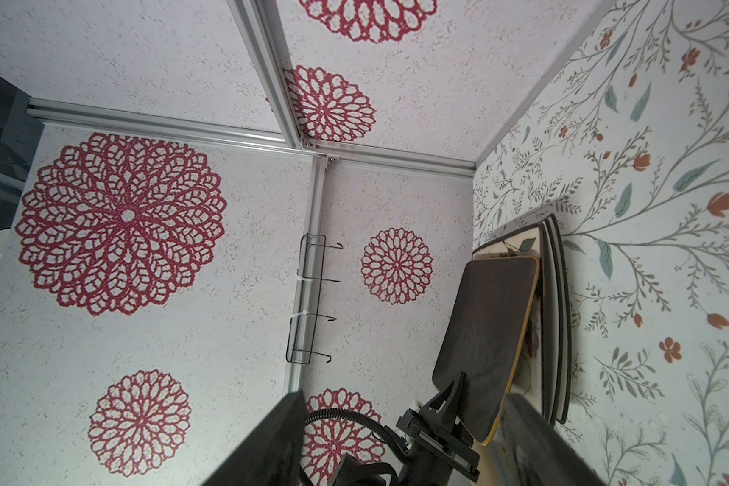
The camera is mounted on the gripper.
Is the target, the dark brown square plate at (x=484, y=330), left or right of where the fingers are?
The dark brown square plate at (x=484, y=330) is positioned to the gripper's right.
Quick check: fingertips to the dark brown square plate at (x=484, y=330), along the approach axis, how far?
Along the tool axis, the dark brown square plate at (x=484, y=330) sits beyond the tool tip by 248 millimetres.
